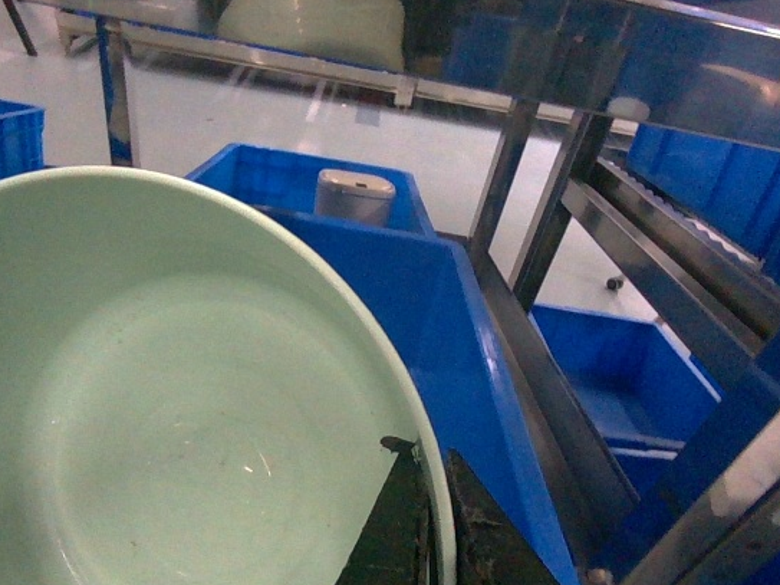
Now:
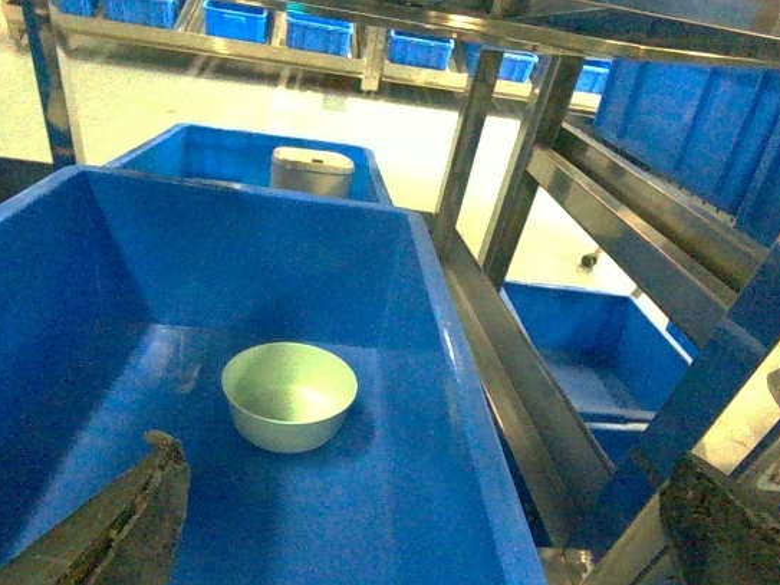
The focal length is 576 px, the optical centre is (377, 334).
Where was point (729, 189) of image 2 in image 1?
[758, 231]
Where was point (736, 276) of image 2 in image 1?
[761, 323]
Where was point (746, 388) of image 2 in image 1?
[767, 431]
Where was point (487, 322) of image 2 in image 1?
[517, 347]
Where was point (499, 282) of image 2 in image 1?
[528, 306]
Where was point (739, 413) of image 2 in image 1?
[759, 453]
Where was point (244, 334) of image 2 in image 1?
hidden
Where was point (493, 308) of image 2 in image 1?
[523, 332]
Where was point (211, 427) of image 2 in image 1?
hidden
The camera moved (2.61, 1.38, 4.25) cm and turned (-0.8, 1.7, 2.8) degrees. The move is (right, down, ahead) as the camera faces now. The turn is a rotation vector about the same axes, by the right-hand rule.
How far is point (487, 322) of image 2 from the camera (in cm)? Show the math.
Same point in image 1: (517, 347)
Lens distortion: small
Without the rotation = (517, 347) rotated by (0.8, -1.7, -2.8) degrees = (499, 333)
Parallax in x = 499 - 487 = 12 px
Pixels from centre = 499 - 377 = 122 px
Depth = (focal length * move right - pixels from centre * move ahead) / parallax = (576 * 2.61 - 122 * 4.25) / 12 = (1503.36 - 518.5) / 12 = 984.86 / 12 = 82.1 cm
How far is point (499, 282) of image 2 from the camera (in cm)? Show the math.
Same point in image 1: (528, 306)
Lens distortion: small
Without the rotation = (528, 306) rotated by (0.8, -1.7, -2.8) degrees = (508, 291)
Parallax in x = 508 - 499 = 9 px, too small to triangulate
Depth by eye ≈ 108.2 cm
